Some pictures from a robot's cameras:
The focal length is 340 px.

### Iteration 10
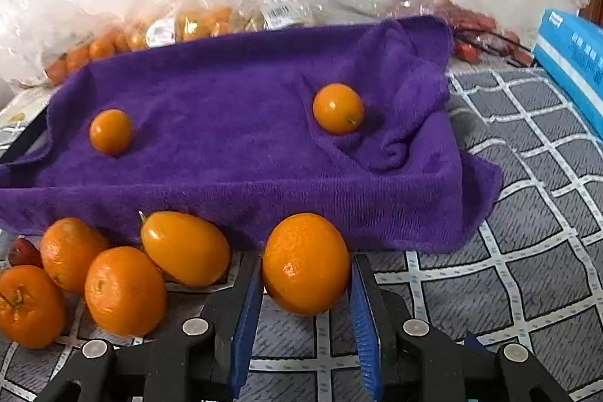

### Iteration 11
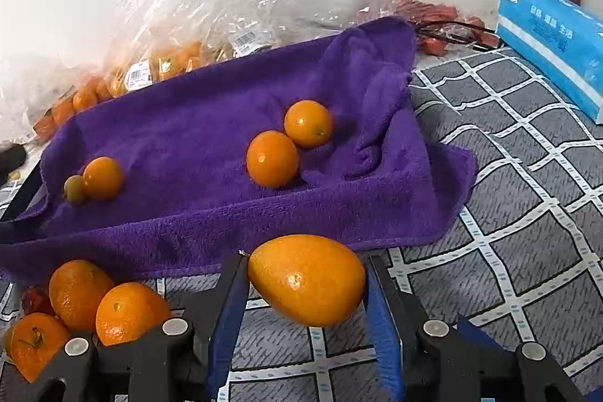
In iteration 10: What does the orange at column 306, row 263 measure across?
29 mm
